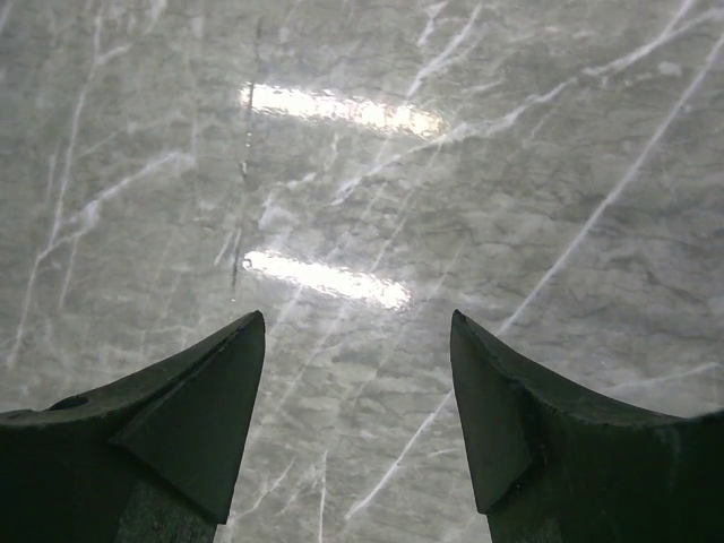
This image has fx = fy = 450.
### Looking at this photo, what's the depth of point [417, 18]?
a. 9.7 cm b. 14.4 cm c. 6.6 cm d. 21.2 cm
d.

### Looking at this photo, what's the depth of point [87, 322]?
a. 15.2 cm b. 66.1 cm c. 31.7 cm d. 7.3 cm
c.

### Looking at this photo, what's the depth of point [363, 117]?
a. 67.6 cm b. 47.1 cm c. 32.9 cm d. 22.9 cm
d.

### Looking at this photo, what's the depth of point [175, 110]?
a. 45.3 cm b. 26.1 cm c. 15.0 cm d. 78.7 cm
b.

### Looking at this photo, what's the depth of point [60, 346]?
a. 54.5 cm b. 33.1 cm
b.

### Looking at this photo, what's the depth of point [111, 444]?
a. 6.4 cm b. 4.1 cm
a.

